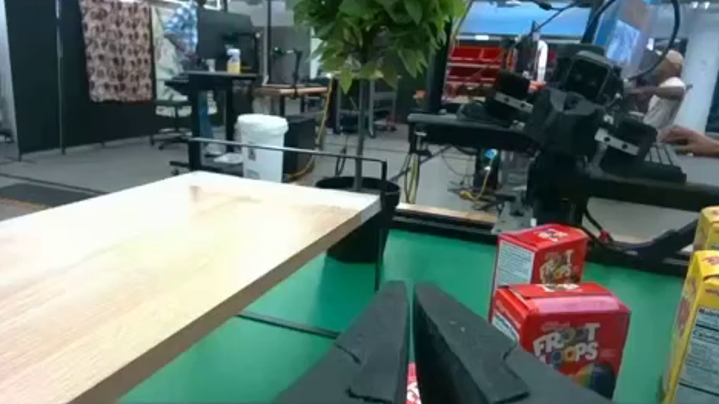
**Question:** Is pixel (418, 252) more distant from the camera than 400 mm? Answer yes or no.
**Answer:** Yes

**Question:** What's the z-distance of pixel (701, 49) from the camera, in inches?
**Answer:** About 163.7 in.

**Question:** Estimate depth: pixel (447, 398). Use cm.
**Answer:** Roughly 7.5 cm.

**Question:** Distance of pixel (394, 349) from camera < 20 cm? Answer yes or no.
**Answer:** Yes

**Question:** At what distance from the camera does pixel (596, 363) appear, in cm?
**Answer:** 31.4 cm from the camera.

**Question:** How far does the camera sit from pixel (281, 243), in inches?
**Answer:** The camera is 12.3 in from pixel (281, 243).

